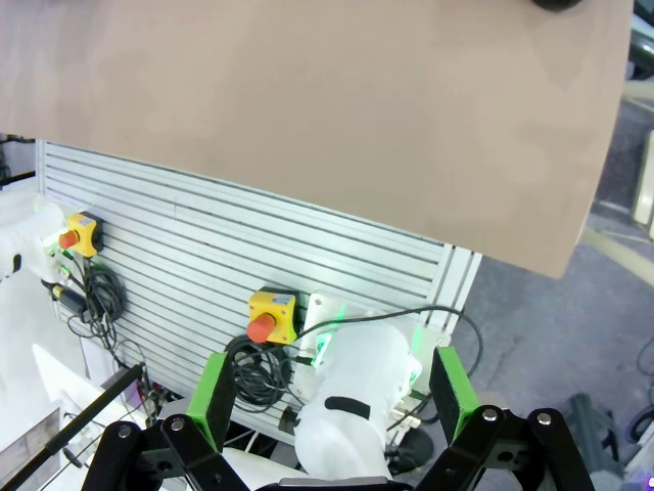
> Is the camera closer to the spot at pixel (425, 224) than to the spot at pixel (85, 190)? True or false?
true
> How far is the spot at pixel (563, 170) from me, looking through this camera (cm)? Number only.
33.0
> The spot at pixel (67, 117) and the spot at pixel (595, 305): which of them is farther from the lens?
spot at pixel (595, 305)
